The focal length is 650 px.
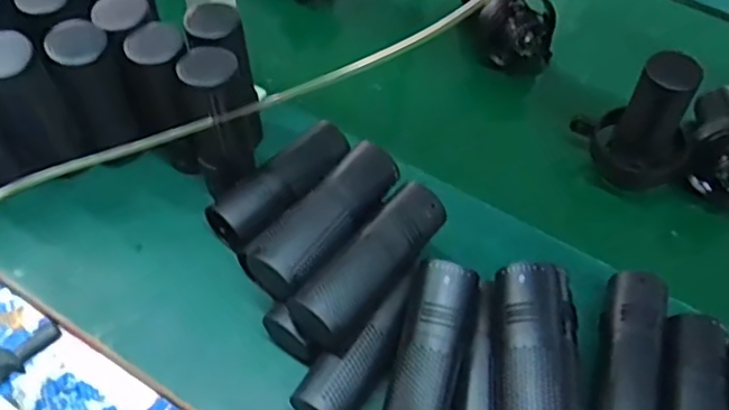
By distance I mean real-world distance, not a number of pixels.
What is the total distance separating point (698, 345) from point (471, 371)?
0.20 m

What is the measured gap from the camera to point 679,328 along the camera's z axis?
1.920 feet

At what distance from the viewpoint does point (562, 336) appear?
1.788 feet

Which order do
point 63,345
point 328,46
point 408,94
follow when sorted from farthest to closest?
point 408,94
point 328,46
point 63,345

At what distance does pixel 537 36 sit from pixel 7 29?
1.872 feet

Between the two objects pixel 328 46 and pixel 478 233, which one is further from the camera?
pixel 328 46

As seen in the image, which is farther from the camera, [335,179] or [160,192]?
[160,192]

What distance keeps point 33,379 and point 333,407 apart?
0.29 m

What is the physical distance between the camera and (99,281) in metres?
0.62

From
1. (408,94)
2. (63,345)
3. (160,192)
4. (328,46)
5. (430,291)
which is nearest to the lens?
(430,291)

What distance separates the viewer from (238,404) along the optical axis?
579mm

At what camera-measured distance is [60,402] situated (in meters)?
0.59

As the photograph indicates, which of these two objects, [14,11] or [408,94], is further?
[408,94]

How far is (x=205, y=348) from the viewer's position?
601 mm

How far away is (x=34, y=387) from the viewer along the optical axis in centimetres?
59.9

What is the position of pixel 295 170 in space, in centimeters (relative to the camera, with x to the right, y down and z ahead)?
(-7.0, -3.5, 66.4)

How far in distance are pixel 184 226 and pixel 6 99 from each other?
0.654ft

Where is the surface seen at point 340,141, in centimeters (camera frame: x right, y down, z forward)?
(-2.5, -6.6, 68.2)

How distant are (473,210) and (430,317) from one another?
0.676ft

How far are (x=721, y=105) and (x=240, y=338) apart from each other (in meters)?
0.61

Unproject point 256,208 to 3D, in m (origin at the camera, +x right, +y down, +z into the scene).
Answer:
(-0.104, 0.004, 0.630)

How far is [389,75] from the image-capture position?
4.180 feet

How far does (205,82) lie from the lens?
1.910ft
